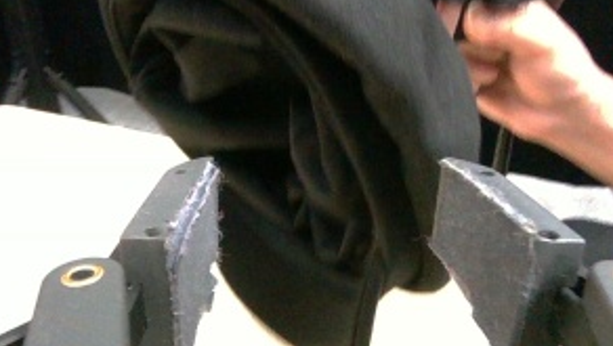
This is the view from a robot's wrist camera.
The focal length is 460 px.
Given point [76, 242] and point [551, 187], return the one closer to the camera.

point [76, 242]

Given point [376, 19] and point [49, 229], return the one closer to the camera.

point [376, 19]

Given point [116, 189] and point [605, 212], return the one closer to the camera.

point [116, 189]

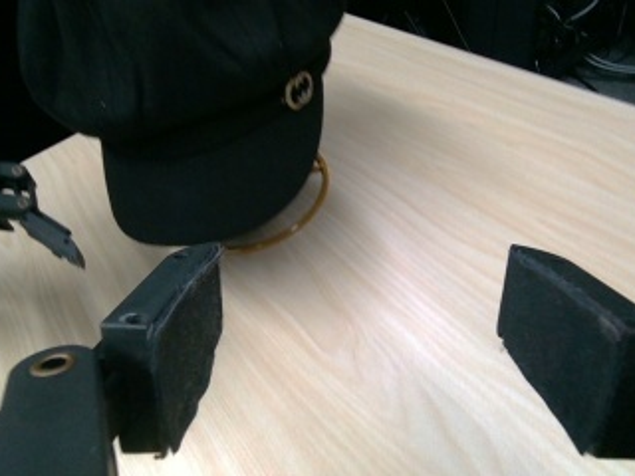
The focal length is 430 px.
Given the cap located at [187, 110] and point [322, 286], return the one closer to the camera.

the cap located at [187, 110]

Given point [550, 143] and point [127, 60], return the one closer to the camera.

point [127, 60]

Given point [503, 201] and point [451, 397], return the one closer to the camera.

point [451, 397]

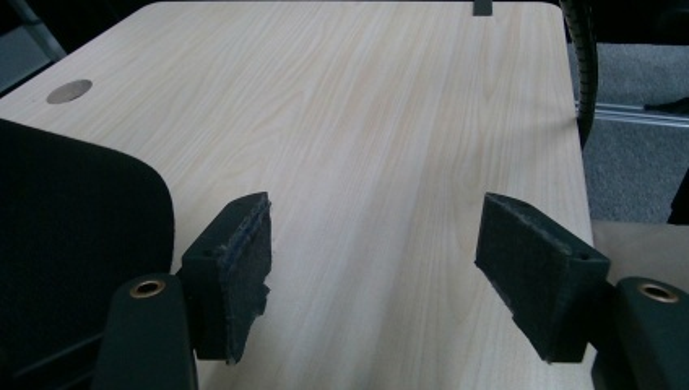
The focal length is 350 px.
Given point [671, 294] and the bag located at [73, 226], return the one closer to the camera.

point [671, 294]

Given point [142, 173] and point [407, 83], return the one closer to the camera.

point [142, 173]

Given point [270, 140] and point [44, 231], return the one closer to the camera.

point [44, 231]

